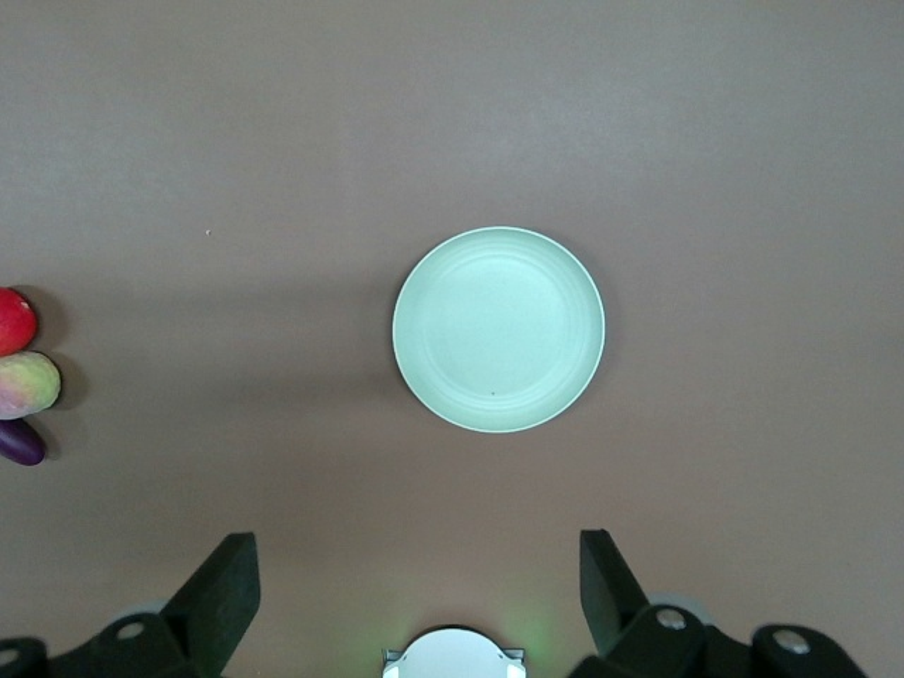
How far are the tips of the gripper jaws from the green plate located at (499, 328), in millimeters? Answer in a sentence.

The Euclidean distance from the gripper fingertips to the green plate located at (499, 328) is 445 millimeters.

